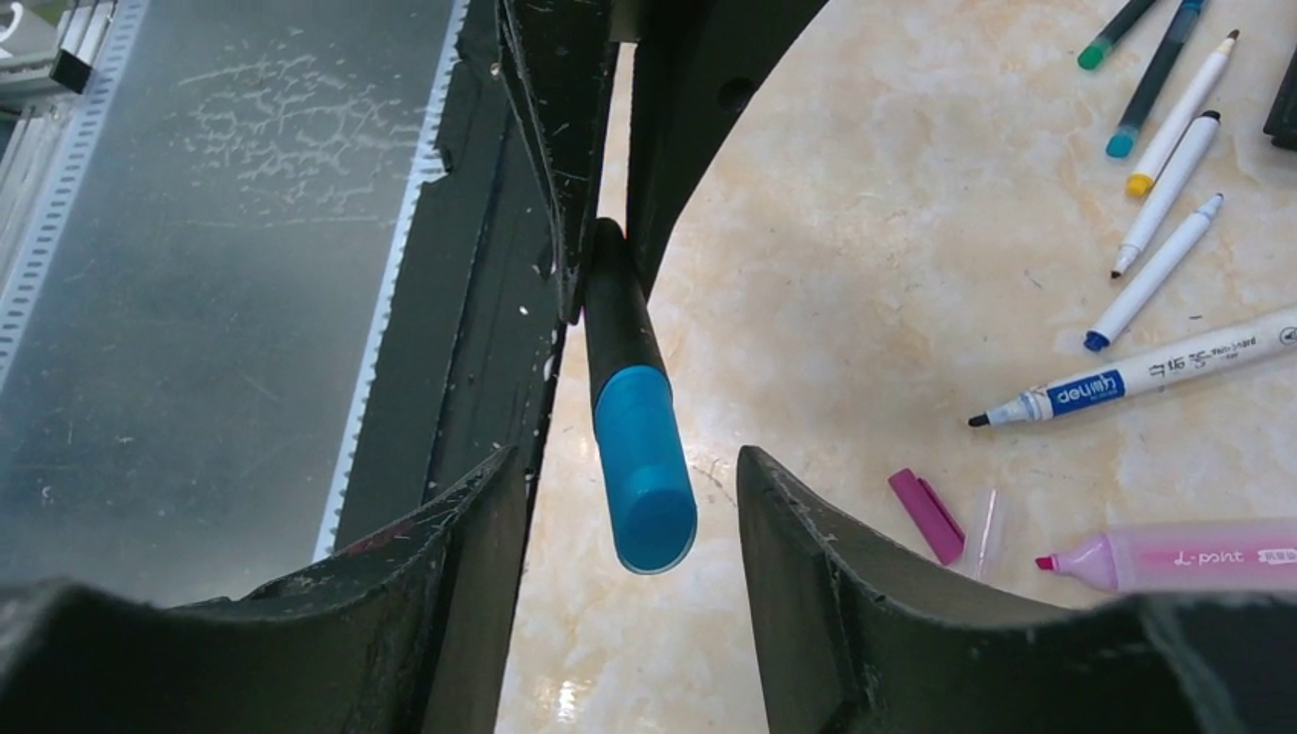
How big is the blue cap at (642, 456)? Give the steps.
Physical span ≈ 4.0 cm
Edges: (627, 367), (663, 570)
Span in the image = sqrt((663 - 627)^2 + (570 - 367)^2) = 206 px
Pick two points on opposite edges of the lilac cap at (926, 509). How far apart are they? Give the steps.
Physical span ≈ 4.0 cm
Edges: (901, 471), (958, 556)
Span in the image = sqrt((958 - 901)^2 + (556 - 471)^2) = 102 px
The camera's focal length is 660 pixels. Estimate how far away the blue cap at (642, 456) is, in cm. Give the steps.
Distance = focal length * physical span / span in the image = 660 * 4.0 / 206 = 12.8 cm
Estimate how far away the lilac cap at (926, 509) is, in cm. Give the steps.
Distance = focal length * physical span / span in the image = 660 * 4.0 / 102 = 25.9 cm
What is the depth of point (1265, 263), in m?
0.270
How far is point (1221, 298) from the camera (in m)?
0.272
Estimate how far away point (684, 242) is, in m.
0.360
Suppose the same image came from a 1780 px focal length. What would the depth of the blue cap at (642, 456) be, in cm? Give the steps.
Distance = focal length * physical span / span in the image = 1780 * 4.0 / 206 = 34.6 cm
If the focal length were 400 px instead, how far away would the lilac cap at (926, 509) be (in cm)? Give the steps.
Distance = focal length * physical span / span in the image = 400 * 4.0 / 102 = 15.7 cm
